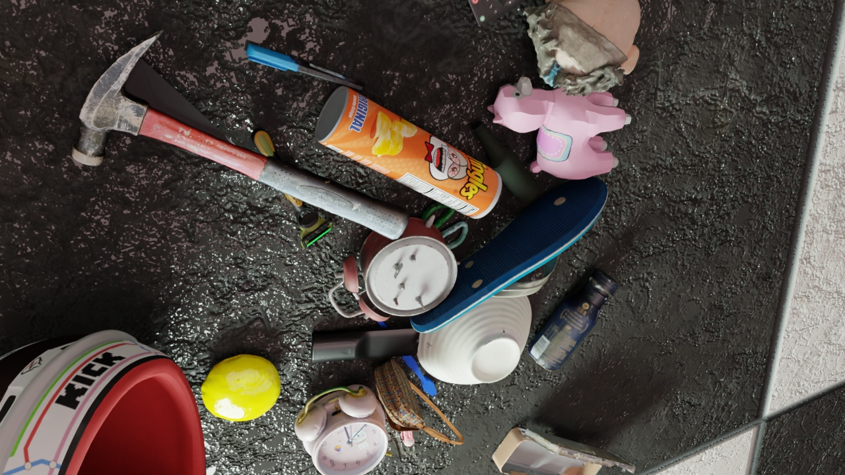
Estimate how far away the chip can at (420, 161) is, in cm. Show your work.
Edge pixels: (322, 109), (499, 197)
True size parallel to the image plane ≈ 21.6 cm
Apparent size = √((499 − 322)² + (197 − 109)²) = 198 px
Focal length ≈ 610 px
Depth = focal length × true size ÷ apparent size = 610 × 21.6 ÷ 198 = 66.5 cm
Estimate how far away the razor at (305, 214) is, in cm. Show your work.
Edge pixels: (259, 129), (312, 244)
True size parallel to the image plane ≈ 13.6 cm
Apparent size = √((312 − 259)² + (244 − 129)²) = 127 px
Depth = focal length × true size ÷ apparent size = 610 × 13.6 ÷ 127 = 65.3 cm
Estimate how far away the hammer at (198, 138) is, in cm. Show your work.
Edge pixels: (79, 138), (408, 216)
True size parallel to the image plane ≈ 33.6 cm
Apparent size = √((408 − 79)² + (216 − 138)²) = 338 px
Depth = focal length × true size ÷ apparent size = 610 × 33.6 ÷ 338 = 60.6 cm
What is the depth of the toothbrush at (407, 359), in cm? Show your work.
Edge pixels: (383, 321), (435, 396)
True size parallel to the image plane ≈ 12.3 cm
Apparent size = √((435 − 383)² + (396 − 321)²) = 91 px
Depth = focal length × true size ÷ apparent size = 610 × 12.3 ÷ 91 = 82.5 cm
